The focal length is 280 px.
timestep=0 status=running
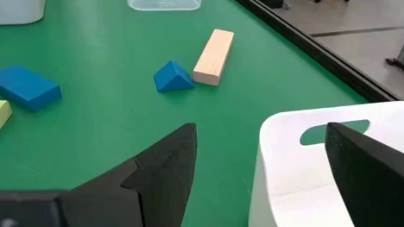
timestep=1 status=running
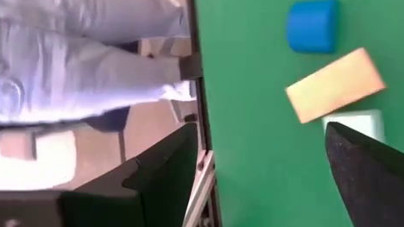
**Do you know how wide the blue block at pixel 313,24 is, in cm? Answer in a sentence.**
A gripper closing on the blue block at pixel 313,24 needs an opening of about 3.6 cm.

